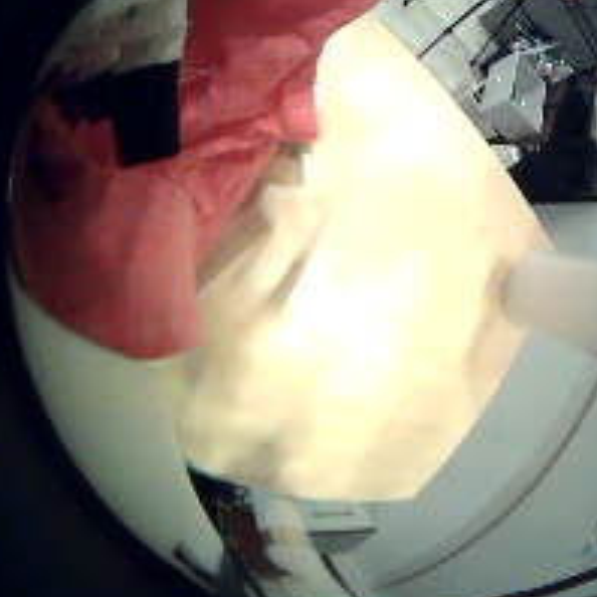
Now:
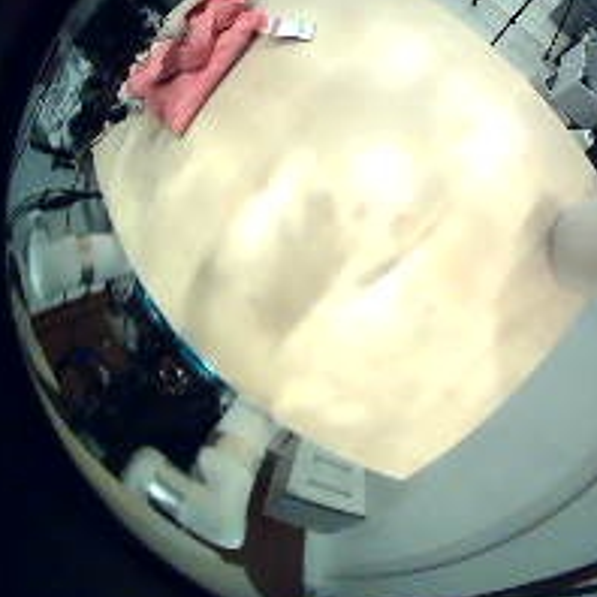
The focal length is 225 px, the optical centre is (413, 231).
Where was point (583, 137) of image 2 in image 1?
[510, 156]
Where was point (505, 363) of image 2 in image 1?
[472, 391]
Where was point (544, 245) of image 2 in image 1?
[498, 296]
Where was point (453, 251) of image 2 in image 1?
[428, 327]
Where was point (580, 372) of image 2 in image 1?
[522, 364]
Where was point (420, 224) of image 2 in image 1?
[398, 313]
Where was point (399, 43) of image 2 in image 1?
[360, 102]
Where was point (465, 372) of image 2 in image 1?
[445, 408]
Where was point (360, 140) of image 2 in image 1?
[327, 240]
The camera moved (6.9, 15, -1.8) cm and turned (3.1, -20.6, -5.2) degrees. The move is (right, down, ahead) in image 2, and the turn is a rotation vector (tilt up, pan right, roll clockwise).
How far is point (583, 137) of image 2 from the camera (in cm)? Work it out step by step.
Match in image 1: (510, 156)
Lens distortion: too large to triangulate
Depth ≈ 77.5 cm
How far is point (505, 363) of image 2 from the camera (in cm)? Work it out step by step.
Match in image 1: (472, 391)
Lens distortion: too large to triangulate
Depth ≈ 35.3 cm
